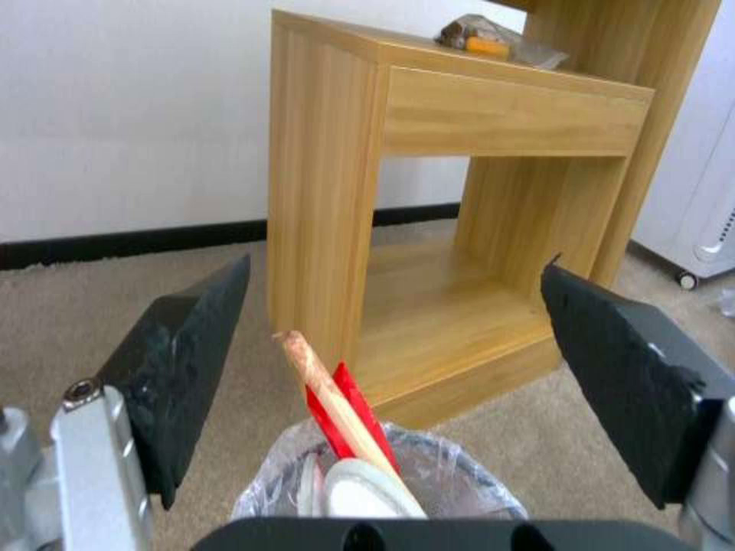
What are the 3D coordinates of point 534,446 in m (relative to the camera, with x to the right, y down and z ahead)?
(0.302, 0.230, 0.672)

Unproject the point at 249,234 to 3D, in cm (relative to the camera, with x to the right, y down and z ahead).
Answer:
(-32.4, -8.8, 104.4)

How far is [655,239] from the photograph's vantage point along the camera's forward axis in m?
1.35

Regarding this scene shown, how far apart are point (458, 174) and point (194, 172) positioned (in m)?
0.87

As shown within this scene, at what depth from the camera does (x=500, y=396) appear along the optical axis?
0.75m

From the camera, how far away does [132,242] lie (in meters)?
0.91

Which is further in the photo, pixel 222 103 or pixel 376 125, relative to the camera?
pixel 222 103

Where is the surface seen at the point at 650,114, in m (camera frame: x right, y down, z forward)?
(0.533, -0.228, 0.696)

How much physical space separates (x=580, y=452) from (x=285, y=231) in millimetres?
615

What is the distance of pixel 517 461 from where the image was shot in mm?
646

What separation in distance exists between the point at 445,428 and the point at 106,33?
0.89 metres

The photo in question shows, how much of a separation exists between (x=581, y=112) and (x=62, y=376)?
906 millimetres

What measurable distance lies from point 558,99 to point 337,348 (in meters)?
0.41

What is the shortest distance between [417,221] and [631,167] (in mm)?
669

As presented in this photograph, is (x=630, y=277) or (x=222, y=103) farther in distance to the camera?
(x=630, y=277)

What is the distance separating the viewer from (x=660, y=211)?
4.341 ft

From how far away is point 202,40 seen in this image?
0.83m

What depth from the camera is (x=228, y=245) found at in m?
1.02

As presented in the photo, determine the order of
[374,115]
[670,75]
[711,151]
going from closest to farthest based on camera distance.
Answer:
[374,115] → [670,75] → [711,151]

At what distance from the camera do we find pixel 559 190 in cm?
78.8

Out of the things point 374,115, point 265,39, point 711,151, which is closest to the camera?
point 374,115

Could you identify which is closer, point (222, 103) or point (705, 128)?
point (222, 103)

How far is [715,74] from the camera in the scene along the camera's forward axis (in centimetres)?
115.9
